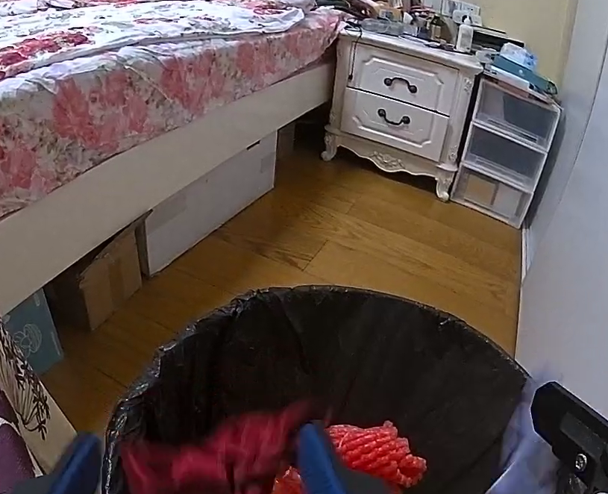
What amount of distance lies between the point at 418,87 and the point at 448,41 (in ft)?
1.15

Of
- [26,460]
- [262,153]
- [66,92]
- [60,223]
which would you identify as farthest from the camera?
[262,153]

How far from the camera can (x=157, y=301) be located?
107.6 centimetres

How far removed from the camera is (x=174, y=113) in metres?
0.92

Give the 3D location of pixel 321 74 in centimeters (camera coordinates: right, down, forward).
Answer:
(8.8, -63.7, 161.6)

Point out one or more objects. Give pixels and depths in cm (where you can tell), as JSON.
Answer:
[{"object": "black-lined trash bin", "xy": [342, 315], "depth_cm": 31.5}, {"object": "dark red cloth", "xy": [223, 479]}, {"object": "bed", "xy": [81, 69], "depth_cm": 66.1}]

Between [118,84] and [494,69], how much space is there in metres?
1.31

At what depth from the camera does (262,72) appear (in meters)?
1.21

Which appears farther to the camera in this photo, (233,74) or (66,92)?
(233,74)

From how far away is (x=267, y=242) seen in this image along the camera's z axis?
1.35 meters

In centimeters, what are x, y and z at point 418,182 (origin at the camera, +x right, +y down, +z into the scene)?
(48.6, -27.6, 187.2)

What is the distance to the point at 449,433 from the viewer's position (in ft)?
0.96

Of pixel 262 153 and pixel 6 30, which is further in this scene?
pixel 262 153

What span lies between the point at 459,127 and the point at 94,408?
149.8cm

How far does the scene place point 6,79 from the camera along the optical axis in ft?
1.84

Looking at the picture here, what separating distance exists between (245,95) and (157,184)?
385 millimetres

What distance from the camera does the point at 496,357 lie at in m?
0.29

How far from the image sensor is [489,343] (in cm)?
29.6
